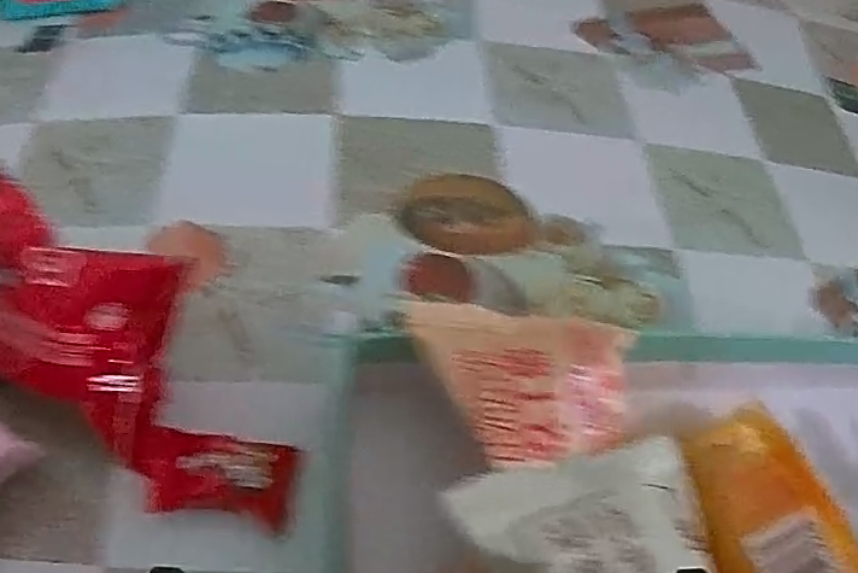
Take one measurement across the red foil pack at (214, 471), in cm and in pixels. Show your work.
Real size ~ 2.2 cm
Endpoints: (209, 508), (221, 434)
Size in pixels = sqrt((221 - 209)**2 + (508 - 434)**2) = 75 px
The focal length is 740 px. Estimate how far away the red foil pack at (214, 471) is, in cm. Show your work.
Distance from the camera = focal length * real size / size in pixels = 740 * 2.2 / 75 = 21.7 cm
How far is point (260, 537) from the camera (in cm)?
21.2
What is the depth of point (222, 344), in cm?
23.9
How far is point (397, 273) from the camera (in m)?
0.26
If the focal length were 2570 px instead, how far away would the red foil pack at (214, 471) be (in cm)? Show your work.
Distance from the camera = focal length * real size / size in pixels = 2570 * 2.2 / 75 = 75.4 cm
